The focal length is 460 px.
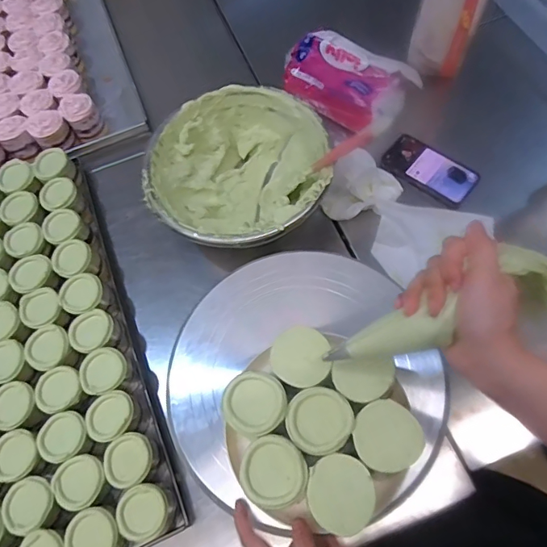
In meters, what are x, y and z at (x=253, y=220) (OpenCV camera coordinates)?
(-0.031, -0.085, 0.733)

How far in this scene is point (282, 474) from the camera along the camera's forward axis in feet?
1.29

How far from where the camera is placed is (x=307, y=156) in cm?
71.9

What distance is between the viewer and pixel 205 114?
0.71m

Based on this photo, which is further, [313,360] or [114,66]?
[114,66]

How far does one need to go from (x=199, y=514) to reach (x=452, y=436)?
1.082 ft

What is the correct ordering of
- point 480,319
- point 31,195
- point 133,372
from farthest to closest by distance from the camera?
1. point 31,195
2. point 133,372
3. point 480,319

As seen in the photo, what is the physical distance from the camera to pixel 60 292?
633 mm

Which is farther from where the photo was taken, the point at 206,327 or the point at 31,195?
the point at 31,195

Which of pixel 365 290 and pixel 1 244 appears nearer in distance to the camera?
pixel 365 290

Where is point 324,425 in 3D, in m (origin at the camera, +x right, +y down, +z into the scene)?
(0.045, 0.134, 0.406)

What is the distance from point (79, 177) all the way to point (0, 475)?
44.0cm

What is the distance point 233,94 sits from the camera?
701mm

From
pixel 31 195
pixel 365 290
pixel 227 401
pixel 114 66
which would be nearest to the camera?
pixel 227 401

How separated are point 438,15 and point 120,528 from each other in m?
0.84

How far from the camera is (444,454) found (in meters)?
0.57

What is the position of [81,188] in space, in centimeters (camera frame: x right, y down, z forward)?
(-30.8, -13.6, 73.5)

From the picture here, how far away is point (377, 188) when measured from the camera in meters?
0.70

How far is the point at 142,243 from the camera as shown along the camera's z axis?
0.74 metres

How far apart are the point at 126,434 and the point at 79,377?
0.10 m

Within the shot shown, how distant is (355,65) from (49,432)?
2.237 ft

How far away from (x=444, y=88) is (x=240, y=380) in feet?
2.29

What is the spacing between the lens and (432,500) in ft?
1.80
